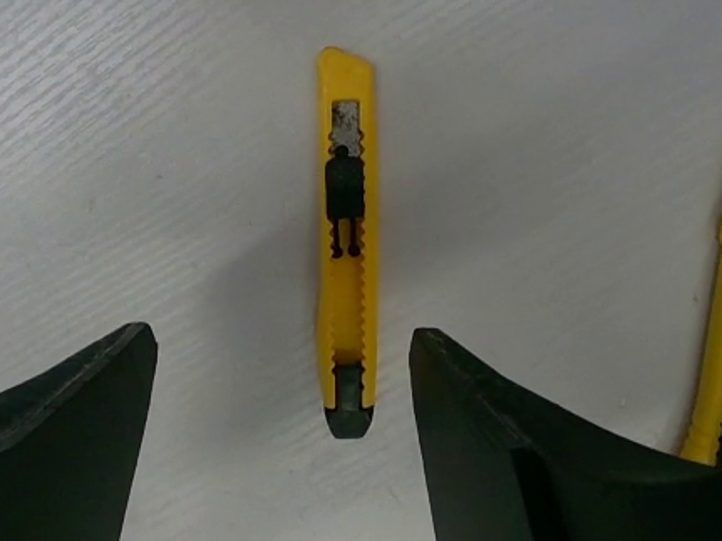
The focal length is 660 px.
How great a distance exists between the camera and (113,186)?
0.160m

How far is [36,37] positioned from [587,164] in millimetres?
138

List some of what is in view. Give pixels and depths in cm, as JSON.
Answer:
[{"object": "slim knife", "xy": [345, 245], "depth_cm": 16.7}]

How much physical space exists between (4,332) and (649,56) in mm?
179

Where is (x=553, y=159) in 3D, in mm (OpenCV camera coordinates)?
(48, -28, 168)

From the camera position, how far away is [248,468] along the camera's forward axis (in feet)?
0.619

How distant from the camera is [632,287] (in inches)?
7.12

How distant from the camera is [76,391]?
0.099m

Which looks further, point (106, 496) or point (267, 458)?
point (267, 458)

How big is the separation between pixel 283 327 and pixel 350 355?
0.019 m

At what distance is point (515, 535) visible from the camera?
0.264 ft

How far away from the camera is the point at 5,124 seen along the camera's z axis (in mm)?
152

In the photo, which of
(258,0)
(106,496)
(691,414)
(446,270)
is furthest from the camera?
(691,414)

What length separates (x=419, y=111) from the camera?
16.1 cm

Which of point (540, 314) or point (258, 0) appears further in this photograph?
point (540, 314)

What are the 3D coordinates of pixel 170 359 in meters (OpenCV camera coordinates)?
(-0.052, 0.024, 0.176)

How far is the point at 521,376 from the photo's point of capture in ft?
0.612

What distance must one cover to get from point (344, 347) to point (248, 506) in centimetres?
6.1
